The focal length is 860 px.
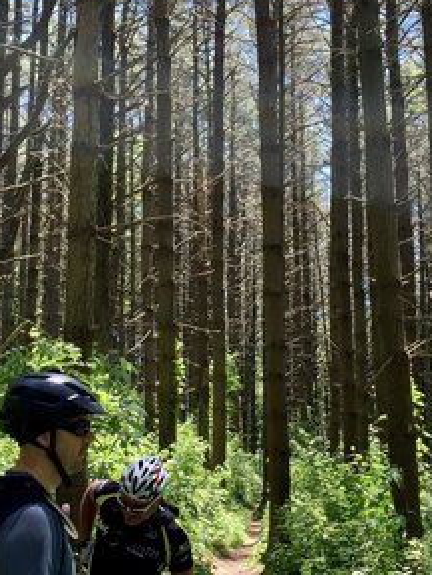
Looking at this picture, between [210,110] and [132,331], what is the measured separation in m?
12.1

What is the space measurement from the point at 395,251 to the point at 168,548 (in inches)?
233

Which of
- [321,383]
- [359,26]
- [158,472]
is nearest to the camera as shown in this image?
[158,472]

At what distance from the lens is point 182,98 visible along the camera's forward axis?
2358 cm

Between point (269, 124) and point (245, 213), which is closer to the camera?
point (269, 124)

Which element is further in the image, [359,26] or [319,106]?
[319,106]

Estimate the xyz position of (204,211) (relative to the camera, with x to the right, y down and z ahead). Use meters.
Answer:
(-0.32, -1.98, 22.50)

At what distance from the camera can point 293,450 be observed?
22532mm

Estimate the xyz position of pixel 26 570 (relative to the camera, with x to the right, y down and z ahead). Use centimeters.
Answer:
(-52, 78, 236)

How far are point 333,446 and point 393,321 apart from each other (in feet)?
42.4

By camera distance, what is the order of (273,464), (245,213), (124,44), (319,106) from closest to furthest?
(273,464), (124,44), (319,106), (245,213)

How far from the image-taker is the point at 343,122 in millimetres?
15548

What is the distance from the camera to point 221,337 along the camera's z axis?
19383 mm

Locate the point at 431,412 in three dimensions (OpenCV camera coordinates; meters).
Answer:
(6.64, 3.88, 26.88)

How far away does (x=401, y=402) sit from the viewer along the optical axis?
9651mm

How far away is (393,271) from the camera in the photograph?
31.8ft

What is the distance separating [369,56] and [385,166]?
4.21ft

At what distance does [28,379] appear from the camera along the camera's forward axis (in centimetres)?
292

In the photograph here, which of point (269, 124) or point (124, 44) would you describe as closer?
point (269, 124)

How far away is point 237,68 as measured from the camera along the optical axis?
25137mm

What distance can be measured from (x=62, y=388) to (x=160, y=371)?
11330 mm

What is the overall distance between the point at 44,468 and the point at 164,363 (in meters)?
11.3

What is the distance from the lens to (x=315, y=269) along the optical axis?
43.5 metres
